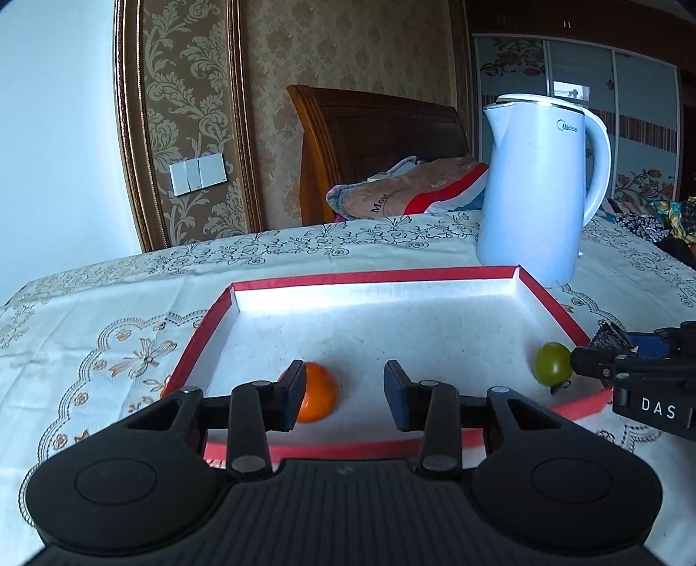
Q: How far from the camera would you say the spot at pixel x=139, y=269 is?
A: Looks like 47.5 centimetres.
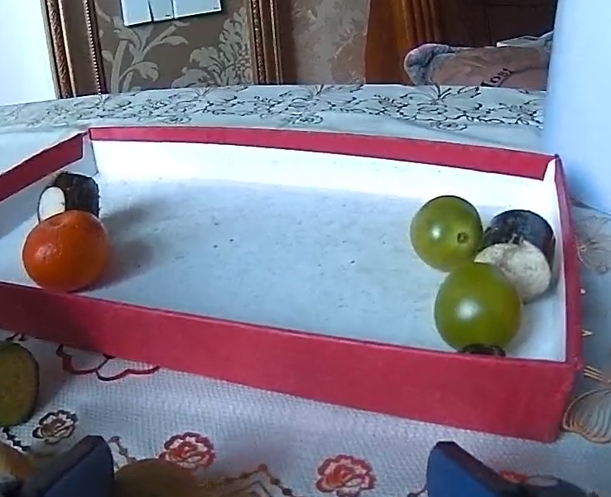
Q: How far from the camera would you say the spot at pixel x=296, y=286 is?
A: Looks like 27.7 centimetres.
